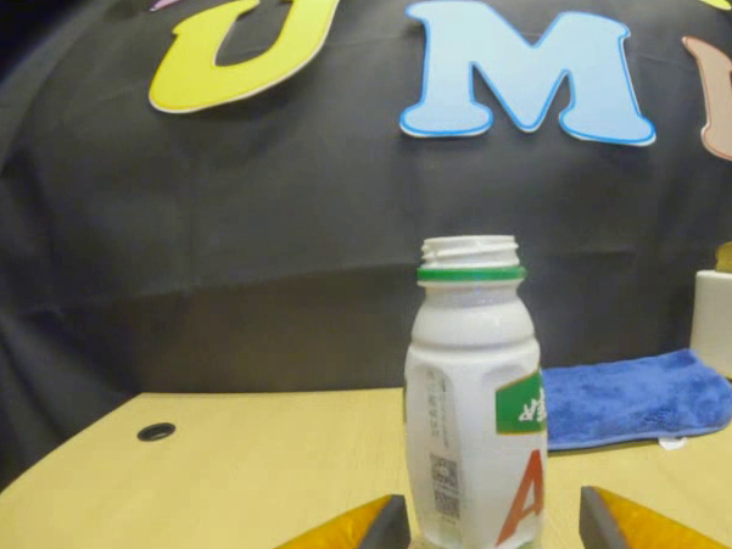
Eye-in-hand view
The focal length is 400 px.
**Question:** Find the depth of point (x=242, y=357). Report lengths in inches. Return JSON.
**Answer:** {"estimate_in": 21.3}

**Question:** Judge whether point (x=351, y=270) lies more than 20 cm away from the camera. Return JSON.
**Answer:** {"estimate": true}

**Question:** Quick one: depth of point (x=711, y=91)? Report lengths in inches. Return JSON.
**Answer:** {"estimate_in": 17.3}

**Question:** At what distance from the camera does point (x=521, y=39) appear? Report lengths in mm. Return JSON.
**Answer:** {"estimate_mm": 449}

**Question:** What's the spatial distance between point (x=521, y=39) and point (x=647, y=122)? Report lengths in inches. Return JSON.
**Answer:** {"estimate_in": 9.4}

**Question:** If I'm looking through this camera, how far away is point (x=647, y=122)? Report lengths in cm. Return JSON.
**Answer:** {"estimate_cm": 43.9}

